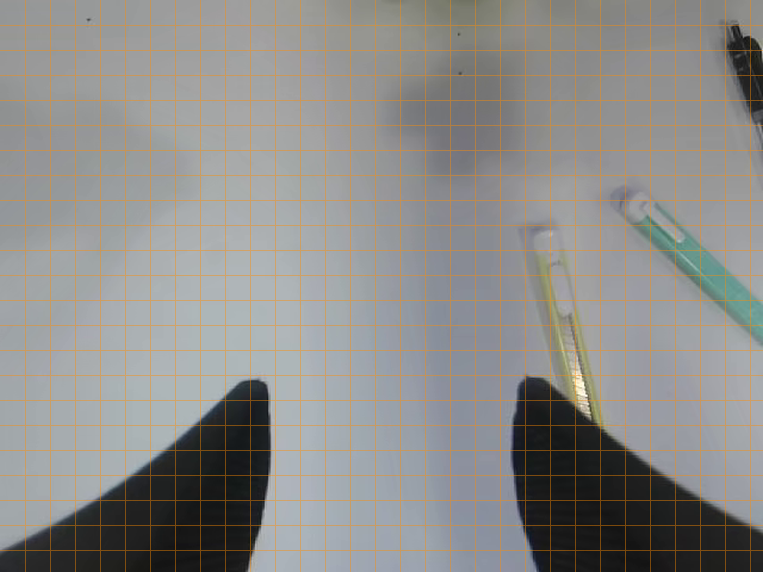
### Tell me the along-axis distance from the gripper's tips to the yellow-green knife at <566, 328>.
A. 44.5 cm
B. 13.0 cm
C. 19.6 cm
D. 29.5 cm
C

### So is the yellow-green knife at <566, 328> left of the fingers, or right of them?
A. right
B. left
A

